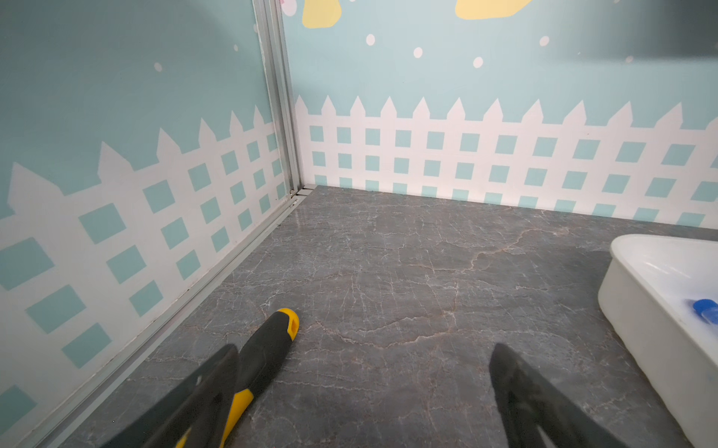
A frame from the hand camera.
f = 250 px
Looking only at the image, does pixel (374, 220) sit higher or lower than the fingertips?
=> higher
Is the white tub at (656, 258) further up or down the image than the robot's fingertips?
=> up
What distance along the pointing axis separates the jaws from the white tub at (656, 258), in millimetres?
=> 134
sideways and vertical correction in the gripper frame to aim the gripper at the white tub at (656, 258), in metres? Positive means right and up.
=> [0.283, -0.053]
